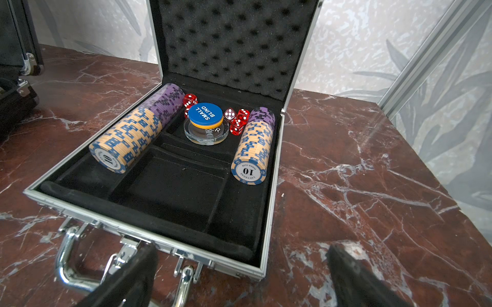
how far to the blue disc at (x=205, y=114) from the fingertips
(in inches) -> ~7.5 inches.
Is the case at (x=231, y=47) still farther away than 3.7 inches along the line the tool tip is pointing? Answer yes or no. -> Yes.
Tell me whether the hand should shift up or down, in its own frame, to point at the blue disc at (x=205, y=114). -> Up.
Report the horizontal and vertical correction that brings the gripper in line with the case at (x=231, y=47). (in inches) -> 0.6 inches to the left and 4.1 inches up.
